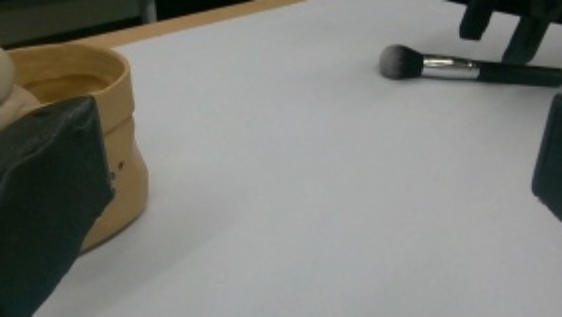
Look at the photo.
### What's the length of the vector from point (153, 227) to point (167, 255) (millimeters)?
About 21 mm.

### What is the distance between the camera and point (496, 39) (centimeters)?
About 49 cm.

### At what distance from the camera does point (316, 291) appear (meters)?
About 0.19 m.

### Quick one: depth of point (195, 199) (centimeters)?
About 24 cm.

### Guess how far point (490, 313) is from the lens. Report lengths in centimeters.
About 18 cm.

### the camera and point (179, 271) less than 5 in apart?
No.

